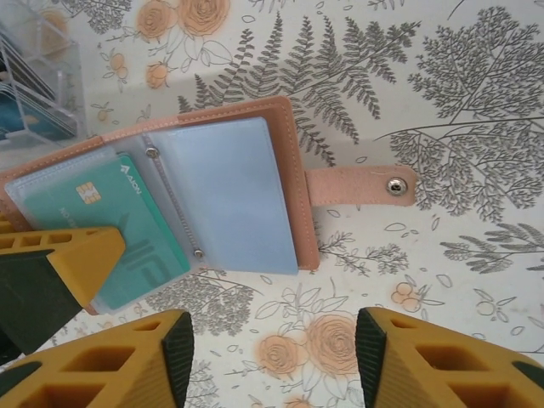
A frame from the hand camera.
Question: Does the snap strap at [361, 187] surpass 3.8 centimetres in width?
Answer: no

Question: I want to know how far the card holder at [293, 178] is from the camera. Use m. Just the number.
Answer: 0.174

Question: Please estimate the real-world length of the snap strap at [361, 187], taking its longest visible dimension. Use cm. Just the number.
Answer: 5.4

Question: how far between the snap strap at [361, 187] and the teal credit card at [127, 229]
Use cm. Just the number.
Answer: 13.0

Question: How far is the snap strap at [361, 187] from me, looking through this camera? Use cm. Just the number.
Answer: 17.4

